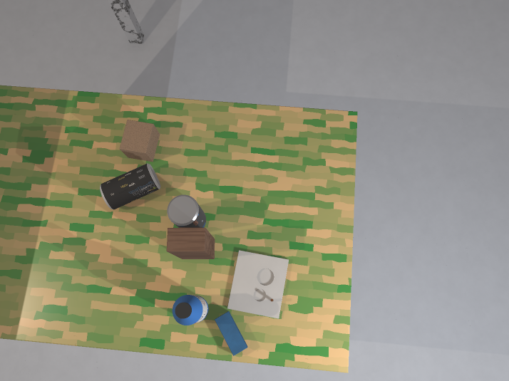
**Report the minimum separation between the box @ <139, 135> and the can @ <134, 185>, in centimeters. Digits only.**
1.6

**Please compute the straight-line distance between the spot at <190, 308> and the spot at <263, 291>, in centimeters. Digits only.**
19.9

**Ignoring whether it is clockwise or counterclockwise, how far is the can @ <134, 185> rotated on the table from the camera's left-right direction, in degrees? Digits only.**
25

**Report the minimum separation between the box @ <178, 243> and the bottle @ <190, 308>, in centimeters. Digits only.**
8.0

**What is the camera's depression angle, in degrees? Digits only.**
76

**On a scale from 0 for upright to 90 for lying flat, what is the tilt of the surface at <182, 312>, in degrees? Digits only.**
90

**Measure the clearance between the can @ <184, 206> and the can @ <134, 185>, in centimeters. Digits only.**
6.8

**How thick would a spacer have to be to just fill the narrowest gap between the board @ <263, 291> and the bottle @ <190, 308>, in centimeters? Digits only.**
4.2

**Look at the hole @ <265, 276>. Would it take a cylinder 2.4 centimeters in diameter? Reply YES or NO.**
YES

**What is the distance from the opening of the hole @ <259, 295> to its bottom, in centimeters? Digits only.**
0.4

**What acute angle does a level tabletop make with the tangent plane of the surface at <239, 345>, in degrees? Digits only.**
0

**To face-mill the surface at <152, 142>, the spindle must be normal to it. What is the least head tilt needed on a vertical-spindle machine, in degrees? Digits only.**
89

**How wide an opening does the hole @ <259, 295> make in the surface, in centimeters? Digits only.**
2.8

